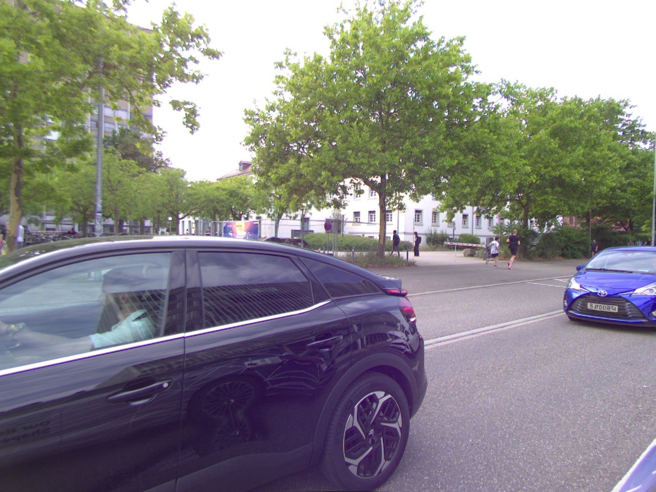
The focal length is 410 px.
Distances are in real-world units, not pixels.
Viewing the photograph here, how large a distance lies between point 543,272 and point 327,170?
417 inches

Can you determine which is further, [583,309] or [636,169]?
[636,169]

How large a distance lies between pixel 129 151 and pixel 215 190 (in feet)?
165

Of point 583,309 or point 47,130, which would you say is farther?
point 47,130

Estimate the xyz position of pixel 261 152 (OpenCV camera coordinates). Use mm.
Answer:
(-2638, -3586, 16290)

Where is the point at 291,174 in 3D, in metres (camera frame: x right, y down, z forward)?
(-1.49, -2.81, 16.65)

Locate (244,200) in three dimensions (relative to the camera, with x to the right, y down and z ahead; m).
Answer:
(-6.94, -3.64, 34.23)

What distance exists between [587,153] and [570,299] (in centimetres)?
1999

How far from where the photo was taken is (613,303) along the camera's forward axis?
708 centimetres

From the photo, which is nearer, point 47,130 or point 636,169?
point 47,130

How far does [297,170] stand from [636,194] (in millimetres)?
31394

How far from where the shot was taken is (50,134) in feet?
47.5

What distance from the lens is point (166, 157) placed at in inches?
3074

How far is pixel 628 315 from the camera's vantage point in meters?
6.92

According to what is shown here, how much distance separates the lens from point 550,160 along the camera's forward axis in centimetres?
2310

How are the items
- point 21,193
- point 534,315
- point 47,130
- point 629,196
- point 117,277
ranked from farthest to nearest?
point 629,196
point 47,130
point 21,193
point 534,315
point 117,277

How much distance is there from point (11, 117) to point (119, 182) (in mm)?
19102

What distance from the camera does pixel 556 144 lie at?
22.5m

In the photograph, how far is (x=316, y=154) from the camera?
14593 millimetres

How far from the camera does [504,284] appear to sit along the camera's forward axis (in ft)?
44.7

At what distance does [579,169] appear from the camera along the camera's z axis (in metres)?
22.5

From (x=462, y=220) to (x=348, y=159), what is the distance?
1428 inches

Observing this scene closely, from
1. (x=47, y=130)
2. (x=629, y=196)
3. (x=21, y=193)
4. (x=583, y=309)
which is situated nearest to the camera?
(x=583, y=309)
